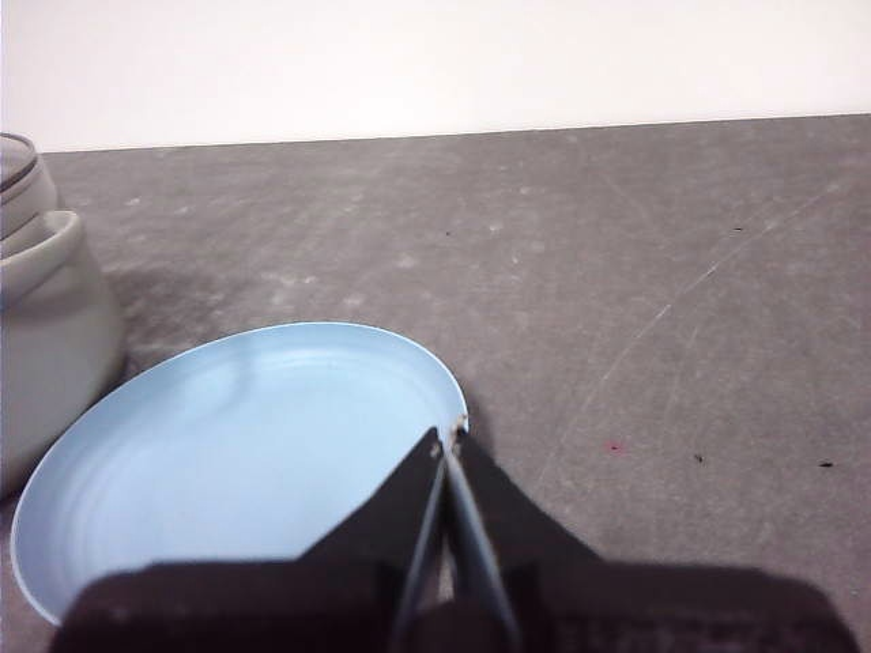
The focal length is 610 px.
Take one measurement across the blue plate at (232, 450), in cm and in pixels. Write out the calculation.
Actual size ≈ 19.9 cm
Opposite edges: (14, 516), (460, 392)
Apparent size = sqrt((460 - 14)^2 + (516 - 392)^2) = 463 px
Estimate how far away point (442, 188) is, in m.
0.606
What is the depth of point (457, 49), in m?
0.713
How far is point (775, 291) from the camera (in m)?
0.385
